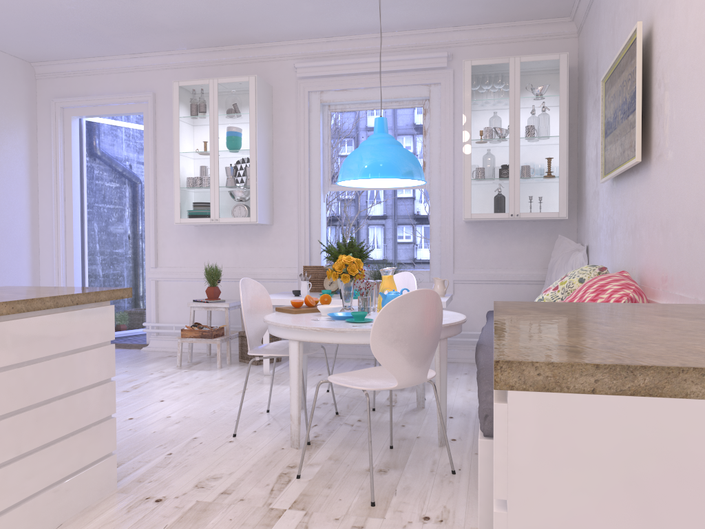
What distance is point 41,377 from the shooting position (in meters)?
2.15

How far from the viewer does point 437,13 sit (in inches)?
197

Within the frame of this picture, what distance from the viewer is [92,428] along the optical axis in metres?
2.43

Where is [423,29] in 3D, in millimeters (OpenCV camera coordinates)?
(621, -2068, 5371)

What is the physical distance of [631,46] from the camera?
2.88 meters

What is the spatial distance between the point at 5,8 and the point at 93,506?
168 inches

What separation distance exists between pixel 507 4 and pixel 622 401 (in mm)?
4625

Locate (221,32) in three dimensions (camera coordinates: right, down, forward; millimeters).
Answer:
(-1167, -2061, 5432)

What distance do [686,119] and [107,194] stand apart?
5986mm

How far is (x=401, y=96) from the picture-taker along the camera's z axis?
5.54 meters

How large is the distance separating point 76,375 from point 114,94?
14.8ft

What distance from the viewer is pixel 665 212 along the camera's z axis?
100 inches

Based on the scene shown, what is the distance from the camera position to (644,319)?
4.63ft

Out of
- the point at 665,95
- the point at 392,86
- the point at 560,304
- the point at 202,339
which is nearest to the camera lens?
the point at 560,304

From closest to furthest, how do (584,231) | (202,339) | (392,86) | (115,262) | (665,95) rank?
(665,95)
(584,231)
(202,339)
(392,86)
(115,262)

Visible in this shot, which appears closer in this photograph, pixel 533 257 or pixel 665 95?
pixel 665 95

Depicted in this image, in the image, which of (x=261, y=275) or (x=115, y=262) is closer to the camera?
(x=261, y=275)

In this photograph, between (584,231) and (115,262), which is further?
(115,262)

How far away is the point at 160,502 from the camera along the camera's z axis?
2439 mm

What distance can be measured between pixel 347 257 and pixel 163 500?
1.72m

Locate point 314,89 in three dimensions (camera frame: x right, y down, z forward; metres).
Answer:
(-0.35, -1.63, 5.69)

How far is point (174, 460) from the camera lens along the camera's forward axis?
2921 mm

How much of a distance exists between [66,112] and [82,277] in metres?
1.73
